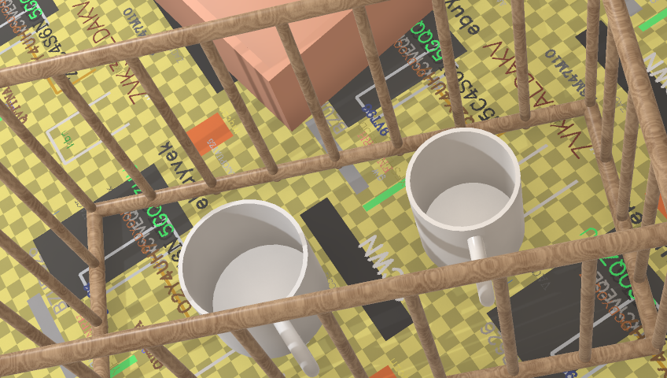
Could you check which is nearer to the camera, the point at (535, 179) or the point at (429, 334)?
The nearer one is the point at (429, 334).
Could you check which is nearer to the camera, the point at (305, 361) or the point at (238, 35)?
The nearer one is the point at (305, 361).
I'd like the distance from the camera to the mug at (252, 272). Round it.
It's 81 cm away.
How far does the camera sit from the point at (339, 60)? Round it.
I'd say 84 cm.
Estimate depth: the point at (101, 35). Round it.
The point at (101, 35) sits about 93 cm away.
So how far is the mug at (252, 272) from the point at (305, 361)? Round it.
approx 11 cm
How far does the camera sit from the point at (374, 8)? Round it.
The depth is 82 cm.
How much distance lies between the point at (238, 35) and the point at (339, 60), point to point? Round it.
My estimate is 11 cm.
